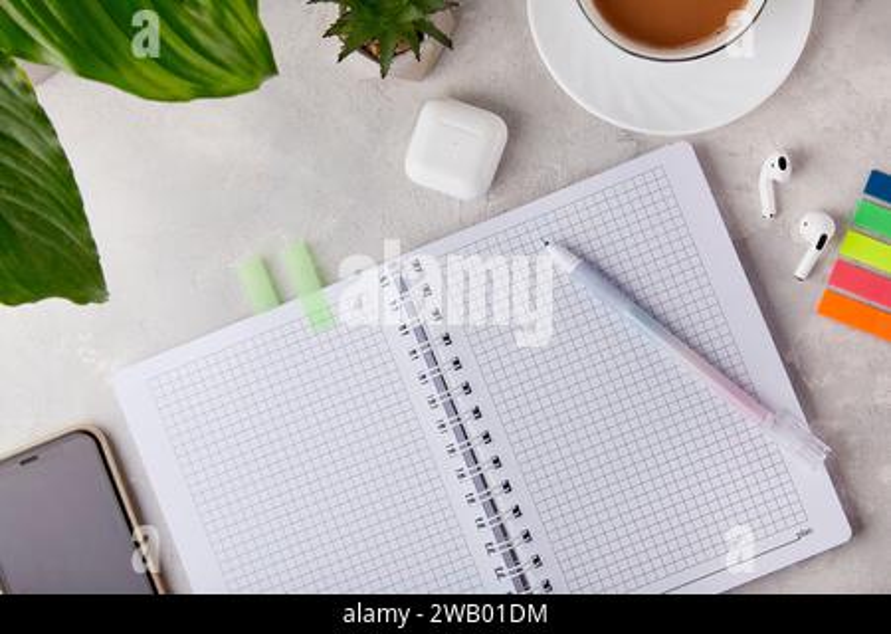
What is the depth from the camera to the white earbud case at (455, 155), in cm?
78.0
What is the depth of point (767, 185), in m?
0.78
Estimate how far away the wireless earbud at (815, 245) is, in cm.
77.7
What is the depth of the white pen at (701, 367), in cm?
78.6
